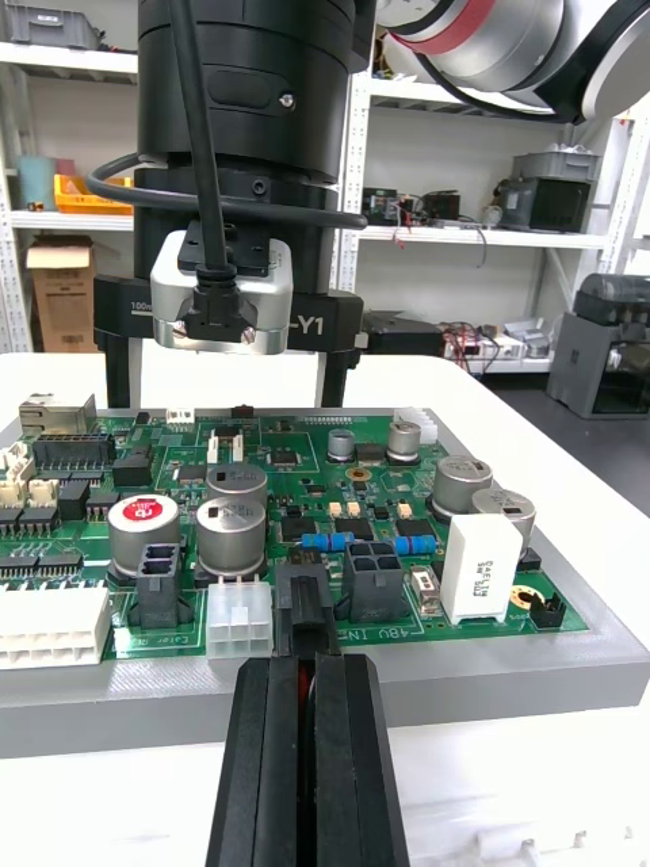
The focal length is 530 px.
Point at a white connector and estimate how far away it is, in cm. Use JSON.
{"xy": [71, 625], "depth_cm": 11.4}
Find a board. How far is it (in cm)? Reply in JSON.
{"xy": [310, 438], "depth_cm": 24.0}
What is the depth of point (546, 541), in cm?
16.1
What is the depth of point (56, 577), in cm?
14.6
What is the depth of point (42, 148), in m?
2.495
